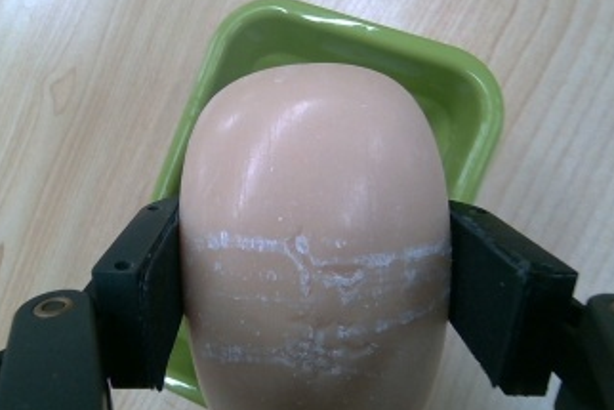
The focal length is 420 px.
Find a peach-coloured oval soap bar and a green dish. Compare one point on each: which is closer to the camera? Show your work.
Peach-coloured oval soap bar: at (315, 203), depth ≈ 6.8 cm
Green dish: at (279, 31), depth ≈ 13.9 cm
Compare the depths: 6.8 < 13.9
Closer to the camera: peach-coloured oval soap bar
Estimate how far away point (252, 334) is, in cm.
7.1
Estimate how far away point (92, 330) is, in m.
0.06
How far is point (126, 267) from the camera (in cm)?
6.9
